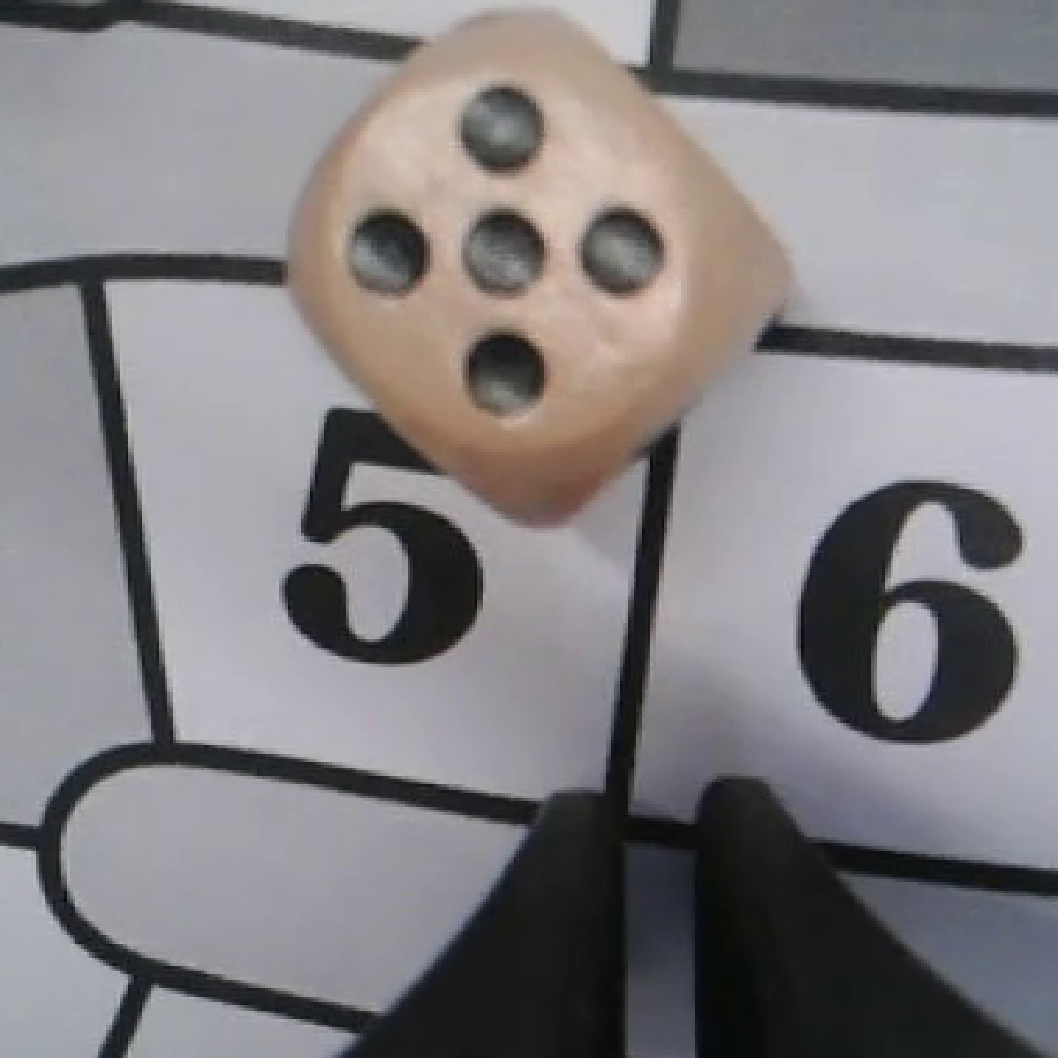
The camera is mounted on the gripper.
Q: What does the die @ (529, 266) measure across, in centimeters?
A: 3.0 centimeters
